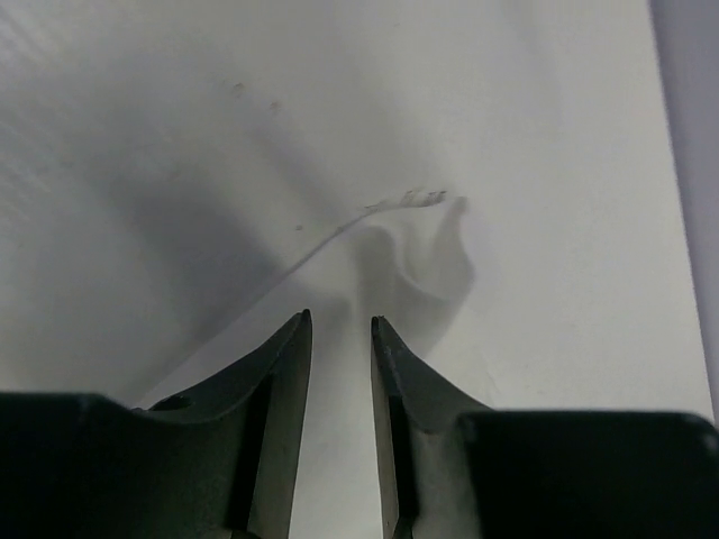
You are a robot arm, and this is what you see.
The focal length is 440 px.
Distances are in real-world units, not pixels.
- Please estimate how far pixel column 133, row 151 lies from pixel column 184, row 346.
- 6.4 centimetres
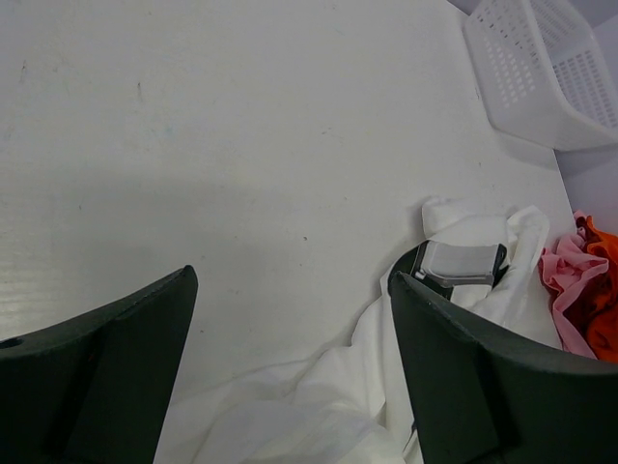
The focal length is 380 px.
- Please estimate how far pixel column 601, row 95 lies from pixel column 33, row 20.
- 86.7 centimetres
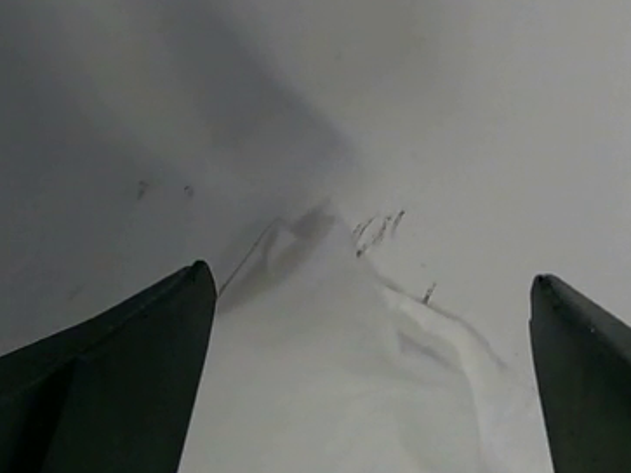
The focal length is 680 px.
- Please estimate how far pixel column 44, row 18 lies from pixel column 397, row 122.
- 10.7 centimetres
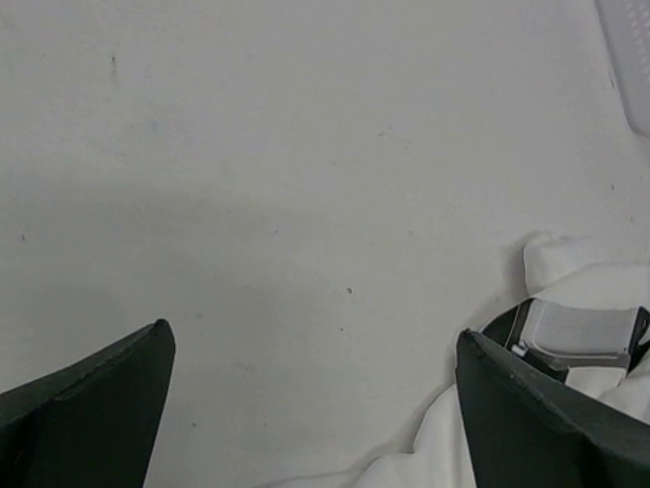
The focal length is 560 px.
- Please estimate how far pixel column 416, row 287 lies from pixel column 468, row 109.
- 16.0 centimetres
